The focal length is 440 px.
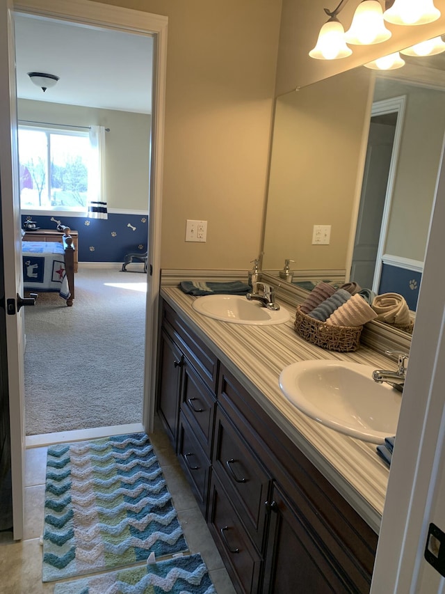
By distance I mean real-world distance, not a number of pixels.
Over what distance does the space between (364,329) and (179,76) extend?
5.01ft

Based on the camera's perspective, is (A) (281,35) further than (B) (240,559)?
Yes

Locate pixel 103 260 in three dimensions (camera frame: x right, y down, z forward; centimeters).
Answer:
(-211, -65, 777)

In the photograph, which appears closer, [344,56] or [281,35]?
[344,56]

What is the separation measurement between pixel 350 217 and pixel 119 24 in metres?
1.39

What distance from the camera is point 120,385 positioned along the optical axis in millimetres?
3104

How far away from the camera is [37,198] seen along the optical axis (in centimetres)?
740

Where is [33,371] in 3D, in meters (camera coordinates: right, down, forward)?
(-1.40, 0.55, 3.24)

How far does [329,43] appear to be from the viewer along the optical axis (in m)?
1.67

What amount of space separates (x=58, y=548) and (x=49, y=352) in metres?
2.18

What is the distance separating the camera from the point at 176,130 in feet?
7.34

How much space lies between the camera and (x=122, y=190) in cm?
775

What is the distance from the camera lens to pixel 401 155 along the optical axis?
151 centimetres

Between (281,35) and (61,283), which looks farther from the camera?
(61,283)

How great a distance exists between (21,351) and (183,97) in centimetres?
145

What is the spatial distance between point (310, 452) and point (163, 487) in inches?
51.4

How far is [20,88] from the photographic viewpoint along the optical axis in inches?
248

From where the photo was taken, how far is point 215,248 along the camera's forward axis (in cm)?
247

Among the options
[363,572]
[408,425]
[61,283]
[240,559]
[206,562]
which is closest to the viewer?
[408,425]

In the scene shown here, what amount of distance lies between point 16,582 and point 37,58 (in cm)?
483

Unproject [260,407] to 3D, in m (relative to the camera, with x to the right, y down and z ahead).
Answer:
(0.11, 0.31, 1.24)

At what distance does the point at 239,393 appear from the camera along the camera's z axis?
140cm

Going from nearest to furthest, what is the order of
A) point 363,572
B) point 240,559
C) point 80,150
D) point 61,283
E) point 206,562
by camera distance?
point 363,572, point 240,559, point 206,562, point 61,283, point 80,150
